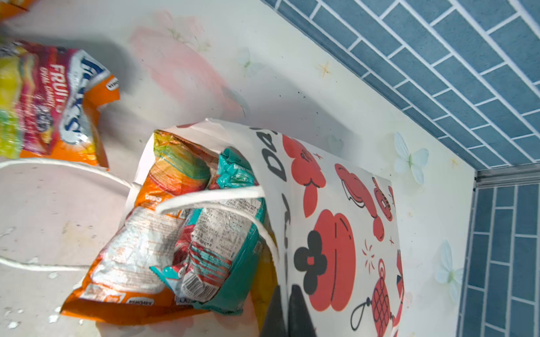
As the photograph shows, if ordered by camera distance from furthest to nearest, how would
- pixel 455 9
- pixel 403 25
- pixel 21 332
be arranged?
pixel 403 25, pixel 455 9, pixel 21 332

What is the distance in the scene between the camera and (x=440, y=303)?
1.384 feet

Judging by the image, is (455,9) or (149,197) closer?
(149,197)

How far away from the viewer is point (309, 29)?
433 millimetres

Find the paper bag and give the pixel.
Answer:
(339, 219)

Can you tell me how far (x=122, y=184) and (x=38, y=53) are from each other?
0.461ft

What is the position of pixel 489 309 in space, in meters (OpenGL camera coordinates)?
(0.473, -0.283, -0.444)

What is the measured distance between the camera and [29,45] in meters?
0.246

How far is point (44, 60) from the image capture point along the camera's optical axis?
0.764ft

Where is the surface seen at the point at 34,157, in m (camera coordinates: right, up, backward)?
(-0.242, 0.011, -0.249)

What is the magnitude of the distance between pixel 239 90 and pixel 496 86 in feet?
1.434

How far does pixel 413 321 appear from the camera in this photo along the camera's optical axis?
1.293ft

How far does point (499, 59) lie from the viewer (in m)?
0.323

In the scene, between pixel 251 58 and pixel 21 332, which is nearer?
pixel 21 332

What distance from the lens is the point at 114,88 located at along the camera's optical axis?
0.267 m

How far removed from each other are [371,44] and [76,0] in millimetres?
442

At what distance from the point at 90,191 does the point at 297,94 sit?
0.317 meters

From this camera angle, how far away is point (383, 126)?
44.4 centimetres
